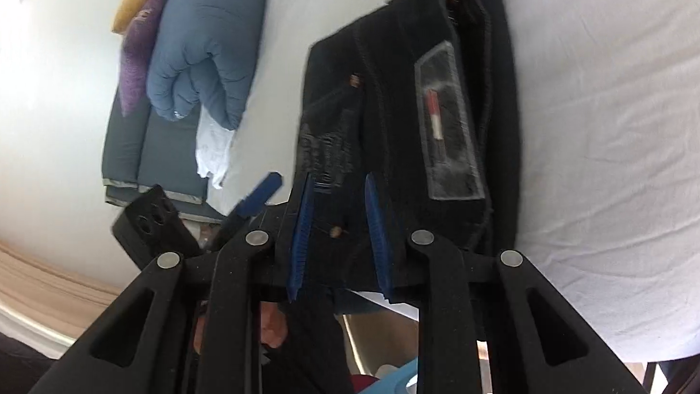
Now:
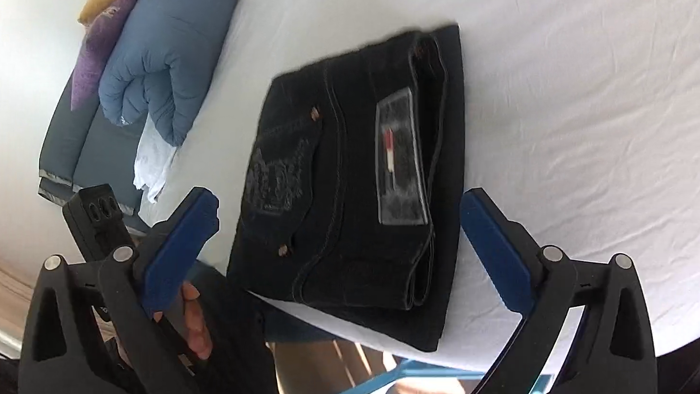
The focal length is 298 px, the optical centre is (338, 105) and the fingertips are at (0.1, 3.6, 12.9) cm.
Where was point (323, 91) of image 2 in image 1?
[358, 54]
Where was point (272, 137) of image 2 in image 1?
[317, 110]
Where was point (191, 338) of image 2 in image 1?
[261, 332]
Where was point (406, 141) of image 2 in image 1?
[451, 102]
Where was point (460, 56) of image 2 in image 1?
out of view
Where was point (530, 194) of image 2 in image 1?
[596, 159]
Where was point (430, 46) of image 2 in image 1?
out of view
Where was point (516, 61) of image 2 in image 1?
out of view
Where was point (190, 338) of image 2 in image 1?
[261, 331]
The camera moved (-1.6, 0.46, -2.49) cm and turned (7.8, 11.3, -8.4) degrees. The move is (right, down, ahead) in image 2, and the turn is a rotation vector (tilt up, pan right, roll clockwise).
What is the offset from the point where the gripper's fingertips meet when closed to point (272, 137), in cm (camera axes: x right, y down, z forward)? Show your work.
Same point in image 1: (317, 110)
Lens distortion: small
With the camera's turn undone = (317, 110) rotated by (-7.8, -11.3, 8.4) degrees = (252, 144)
Parallax in x = 252 - 272 = -20 px
Pixels from centre = 252 - 338 = -86 px
Depth = (focal length * move right - pixels from centre * move ahead) / parallax = (298 * (-1.6) - (-86) * (-2.49)) / (-20) = (-476.8 - 214.14) / (-20) = -690.94 / (-20) = 34.5 cm
Right of the camera = (x - centre x) * depth / focal length = (272 - 338) * 34.5 / 298 = -7.6 cm
Down from the camera = (y - centre y) * depth / focal length = (137 - 105) * 34.5 / 298 = 3.7 cm
From the fingertips = (right, down, depth) - fingertips = (-7.6, 3.7, 34.5) - (0.1, 3.6, 12.9) = (-7.7, 0.1, 21.6) cm
Would closing now pinch that exact spot? no
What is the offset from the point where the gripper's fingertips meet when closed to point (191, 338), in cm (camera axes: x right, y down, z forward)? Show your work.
Same point in image 1: (261, 332)
Lens distortion: too large to triangulate
Depth ≈ 19.7 cm
Right of the camera ≈ -14.4 cm
Down from the camera ≈ 23.0 cm
From the fingertips = (right, down, depth) - fingertips = (-14.4, 23.0, 19.7) - (0.1, 3.6, 12.9) = (-14.5, 19.4, 6.8) cm
Would closing now pinch that exact spot? no
